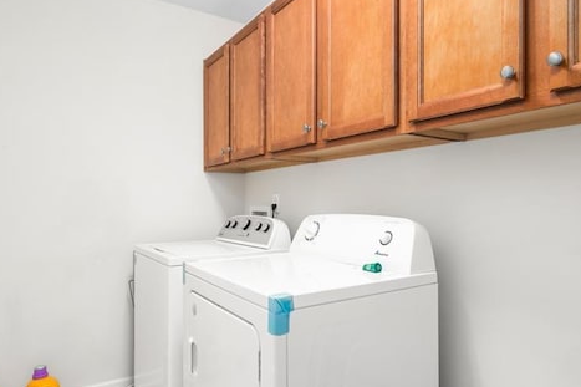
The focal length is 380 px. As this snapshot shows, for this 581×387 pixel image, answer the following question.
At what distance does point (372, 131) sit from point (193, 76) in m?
1.71

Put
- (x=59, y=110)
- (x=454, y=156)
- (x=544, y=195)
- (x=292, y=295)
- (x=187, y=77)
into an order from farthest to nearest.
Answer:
(x=187, y=77), (x=59, y=110), (x=454, y=156), (x=544, y=195), (x=292, y=295)

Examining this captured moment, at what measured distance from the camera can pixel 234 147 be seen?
229 centimetres

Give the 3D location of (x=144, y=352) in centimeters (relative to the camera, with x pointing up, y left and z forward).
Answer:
(-89, 81, 207)

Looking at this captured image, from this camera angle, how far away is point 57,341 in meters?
2.21

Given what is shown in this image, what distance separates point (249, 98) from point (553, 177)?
1.47m

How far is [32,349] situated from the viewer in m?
2.14

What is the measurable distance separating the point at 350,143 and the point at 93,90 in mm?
1722

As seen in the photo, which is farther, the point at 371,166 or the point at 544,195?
the point at 371,166

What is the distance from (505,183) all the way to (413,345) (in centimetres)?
63

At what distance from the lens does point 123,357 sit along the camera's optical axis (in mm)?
2388

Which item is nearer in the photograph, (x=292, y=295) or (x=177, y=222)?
(x=292, y=295)

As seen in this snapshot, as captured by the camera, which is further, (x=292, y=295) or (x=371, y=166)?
(x=371, y=166)

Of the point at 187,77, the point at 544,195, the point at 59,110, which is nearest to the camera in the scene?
the point at 544,195

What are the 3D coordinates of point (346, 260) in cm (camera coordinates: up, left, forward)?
(-27, -22, 154)

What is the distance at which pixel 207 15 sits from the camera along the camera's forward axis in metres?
2.74

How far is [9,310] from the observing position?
209 centimetres

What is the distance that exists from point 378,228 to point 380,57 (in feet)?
2.01

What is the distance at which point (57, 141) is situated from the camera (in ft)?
7.38

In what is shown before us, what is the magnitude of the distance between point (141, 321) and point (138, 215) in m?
0.69

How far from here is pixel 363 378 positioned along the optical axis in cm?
114

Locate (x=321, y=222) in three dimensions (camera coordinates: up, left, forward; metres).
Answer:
(-0.13, -0.14, 1.75)

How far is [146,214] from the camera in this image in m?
2.50
